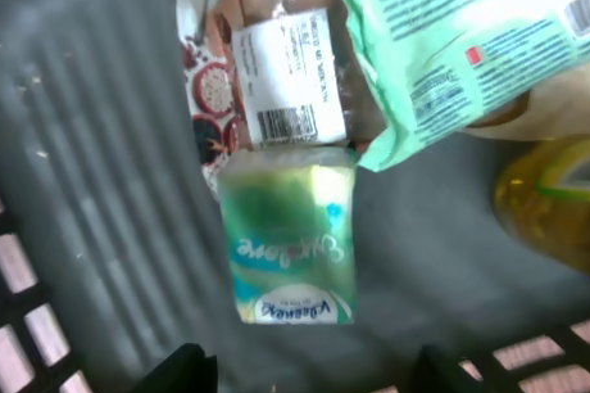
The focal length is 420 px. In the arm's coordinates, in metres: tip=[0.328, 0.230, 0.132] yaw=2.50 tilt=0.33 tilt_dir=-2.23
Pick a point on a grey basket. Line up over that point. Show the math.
Grey basket: at (41, 181)
Going straight down, the gripper lands at: (296, 282)
Offset right in the picture ≈ -0.122 m
Offset up in the picture ≈ 0.038 m
Picture right, in the arm's axes = (cos(yaw), sin(yaw)) = (cos(2.50), sin(2.50)) = (-0.801, 0.598)
Picture up, in the arm's axes = (-sin(yaw), cos(yaw)) = (-0.598, -0.801)
Move = offset right * picture right + offset up * picture up = -0.122 * (-0.801, 0.598) + 0.038 * (-0.598, -0.801) = (0.075, -0.103) m
Goal = tip + move = (0.328, 0.230) + (0.075, -0.103) = (0.403, 0.127) m
Length of the move = sqrt(0.075^2 + (-0.103)^2) = 0.127 m
Already lined up (within 0.02 m)? 0.127 >= 0.02, so no
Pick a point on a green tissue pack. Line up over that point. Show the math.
Green tissue pack: at (289, 239)
Going straight down, the gripper lands at: (296, 282)
Offset right in the picture ≈ -0.002 m
Offset up in the picture ≈ 0.018 m
Picture right, in the arm's axes = (cos(yaw), sin(yaw)) = (cos(2.50), sin(2.50)) = (-0.801, 0.598)
Picture up, in the arm's axes = (-sin(yaw), cos(yaw)) = (-0.598, -0.801)
Move = offset right * picture right + offset up * picture up = -0.002 * (-0.801, 0.598) + 0.018 * (-0.598, -0.801) = (-0.009, -0.016) m
Goal = tip + move = (0.328, 0.230) + (-0.009, -0.016) = (0.319, 0.214) m
Length of the move = sqrt((-0.009)^2 + (-0.016)^2) = 0.018 m
Already lined up (within 0.02 m)? 0.018 < 0.02, so yes
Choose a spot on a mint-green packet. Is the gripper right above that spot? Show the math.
Mint-green packet: at (467, 59)
Going straight down, the gripper lands at: (296, 282)
Offset right in the picture ≈ 0.056 m
Offset up in the picture ≈ 0.080 m
Picture right, in the arm's axes = (cos(yaw), sin(yaw)) = (cos(2.50), sin(2.50)) = (-0.801, 0.598)
Picture up, in the arm's axes = (-sin(yaw), cos(yaw)) = (-0.598, -0.801)
Move = offset right * picture right + offset up * picture up = 0.056 * (-0.801, 0.598) + 0.080 * (-0.598, -0.801) = (-0.093, -0.031) m
Goal = tip + move = (0.328, 0.230) + (-0.093, -0.031) = (0.235, 0.199) m
Length of the move = sqrt((-0.093)^2 + (-0.031)^2) = 0.098 m
Lined up (within 0.02 m)? 0.098 >= 0.02, so no
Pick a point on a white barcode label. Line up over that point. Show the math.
White barcode label: at (289, 84)
Going straight down, the gripper lands at: (296, 282)
Offset right in the picture ≈ -0.003 m
Offset up in the picture ≈ 0.076 m
Picture right, in the arm's axes = (cos(yaw), sin(yaw)) = (cos(2.50), sin(2.50)) = (-0.801, 0.598)
Picture up, in the arm's axes = (-sin(yaw), cos(yaw)) = (-0.598, -0.801)
Move = offset right * picture right + offset up * picture up = -0.003 * (-0.801, 0.598) + 0.076 * (-0.598, -0.801) = (-0.043, -0.063) m
Goal = tip + move = (0.328, 0.230) + (-0.043, -0.063) = (0.285, 0.167) m
Length of the move = sqrt((-0.043)^2 + (-0.063)^2) = 0.076 m
Already lined up (within 0.02 m)? 0.076 >= 0.02, so no
